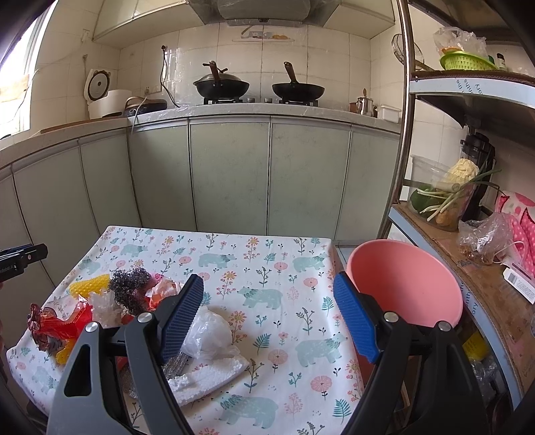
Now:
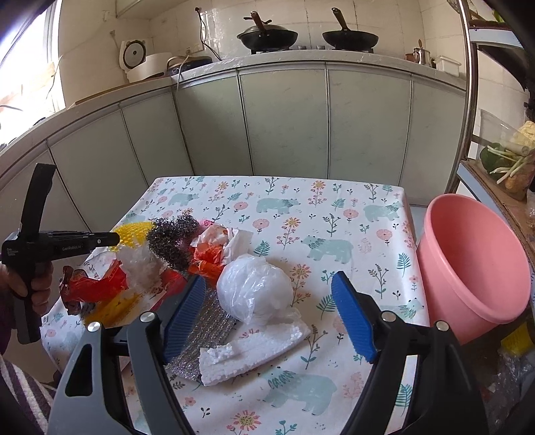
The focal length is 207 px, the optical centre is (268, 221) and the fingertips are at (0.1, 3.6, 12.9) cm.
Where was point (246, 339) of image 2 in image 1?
[198, 371]
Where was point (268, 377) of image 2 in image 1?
[219, 400]
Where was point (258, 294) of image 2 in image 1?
[203, 335]
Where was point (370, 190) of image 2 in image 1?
[299, 244]
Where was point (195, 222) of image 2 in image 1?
[148, 275]
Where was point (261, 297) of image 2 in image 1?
[206, 338]
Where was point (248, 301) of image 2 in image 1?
[196, 341]
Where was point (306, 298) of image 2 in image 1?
[243, 338]
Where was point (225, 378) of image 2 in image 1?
[185, 402]
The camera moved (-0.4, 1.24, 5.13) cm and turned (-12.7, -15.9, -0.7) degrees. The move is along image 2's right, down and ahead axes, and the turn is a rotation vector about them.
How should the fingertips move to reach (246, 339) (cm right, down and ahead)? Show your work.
In image 1: (198, 371)
Lens distortion: too large to triangulate
Depth: about 15.9 cm
Right of the camera: about -1.9 cm
Down from the camera: about 10.4 cm
From the fingertips = (right, down, depth) - fingertips = (-1.9, 10.4, 15.9) - (0.1, 3.6, 12.9) = (-2.0, 6.8, 3.0) cm
Between the fingers? no
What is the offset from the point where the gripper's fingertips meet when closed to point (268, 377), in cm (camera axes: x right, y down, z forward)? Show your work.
In image 1: (219, 400)
Lens distortion: too large to triangulate
Depth: about 13.9 cm
Right of the camera: about -0.1 cm
Down from the camera: about 13.3 cm
From the fingertips = (right, down, depth) - fingertips = (-0.1, 13.3, 13.9) - (0.1, 3.6, 12.9) = (-0.2, 9.7, 1.0) cm
Between the fingers? no
